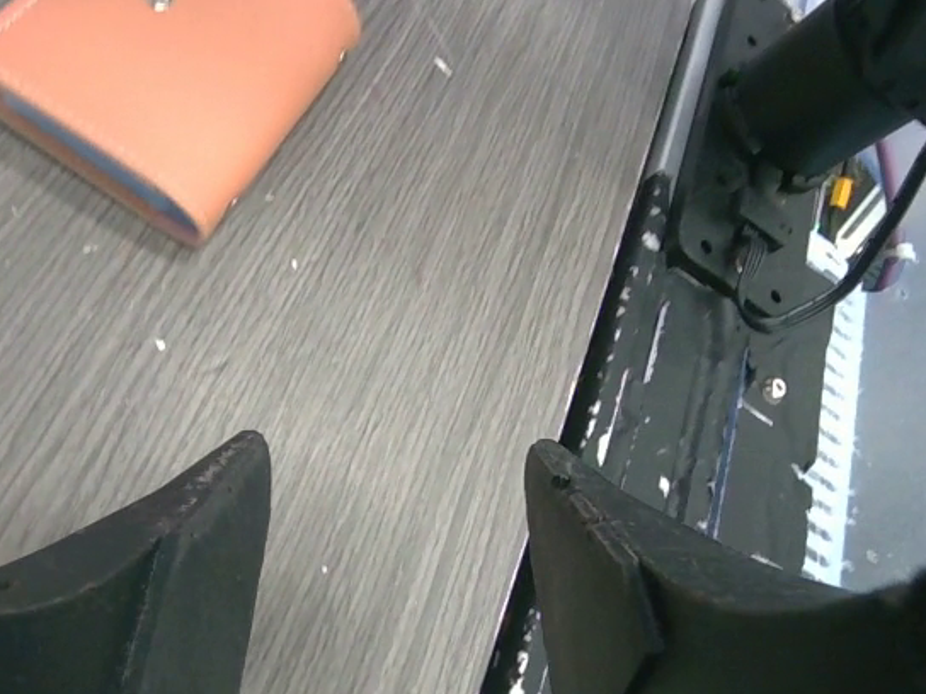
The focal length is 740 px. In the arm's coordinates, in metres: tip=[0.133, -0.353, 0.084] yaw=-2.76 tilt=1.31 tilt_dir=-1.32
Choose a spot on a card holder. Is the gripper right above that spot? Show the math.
Card holder: pixel (155, 63)
Going straight down, the gripper lands at: (299, 516)
Offset right in the picture ≈ -0.058 m
Offset up in the picture ≈ 0.117 m
Picture right, in the arm's axes = (cos(yaw), sin(yaw)) = (cos(-2.76), sin(-2.76)) = (-0.928, -0.372)
Picture up, in the arm's axes = (-sin(yaw), cos(yaw)) = (0.372, -0.928)
Move = offset right × picture right + offset up × picture up = -0.058 × (-0.928, -0.372) + 0.117 × (0.372, -0.928) = (0.097, -0.087) m
Goal = tip + move = (0.133, -0.353) + (0.097, -0.087) = (0.230, -0.440) m
Length of the move = √(0.097² + (-0.087)²) = 0.130 m
Lined up (within 0.02 m)? 0.130 ≥ 0.02, so no
